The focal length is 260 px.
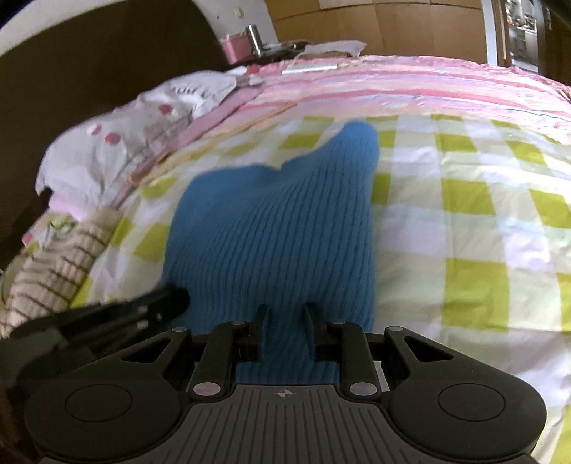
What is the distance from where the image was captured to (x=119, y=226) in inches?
13.83

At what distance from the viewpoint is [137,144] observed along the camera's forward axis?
1.519ft

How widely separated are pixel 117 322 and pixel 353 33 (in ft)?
7.320

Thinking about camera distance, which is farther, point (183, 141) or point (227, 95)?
point (227, 95)

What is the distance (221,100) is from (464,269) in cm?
70.9

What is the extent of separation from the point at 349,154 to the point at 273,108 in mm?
508

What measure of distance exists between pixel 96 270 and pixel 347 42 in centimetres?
152.7

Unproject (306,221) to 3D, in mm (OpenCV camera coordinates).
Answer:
(12, -15, 152)

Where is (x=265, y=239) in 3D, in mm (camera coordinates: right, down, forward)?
(-11, -4, 153)

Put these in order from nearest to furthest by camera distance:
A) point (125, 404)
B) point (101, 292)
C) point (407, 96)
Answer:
point (125, 404), point (101, 292), point (407, 96)

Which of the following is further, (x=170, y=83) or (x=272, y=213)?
(x=170, y=83)

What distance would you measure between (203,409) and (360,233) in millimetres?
124

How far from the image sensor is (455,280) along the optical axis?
0.550 ft

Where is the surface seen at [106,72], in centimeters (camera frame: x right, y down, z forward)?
(-65.3, -63.6, 65.0)

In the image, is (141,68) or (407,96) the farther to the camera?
(141,68)

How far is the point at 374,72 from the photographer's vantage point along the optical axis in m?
0.625

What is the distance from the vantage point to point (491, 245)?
0.570 ft

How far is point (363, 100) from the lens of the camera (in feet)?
1.574

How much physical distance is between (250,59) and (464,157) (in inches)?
50.64

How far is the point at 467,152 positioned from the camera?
0.260m

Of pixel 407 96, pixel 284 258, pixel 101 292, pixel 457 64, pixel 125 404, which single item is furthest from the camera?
pixel 457 64

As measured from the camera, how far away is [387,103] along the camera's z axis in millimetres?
438

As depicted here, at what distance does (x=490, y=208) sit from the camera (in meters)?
0.198
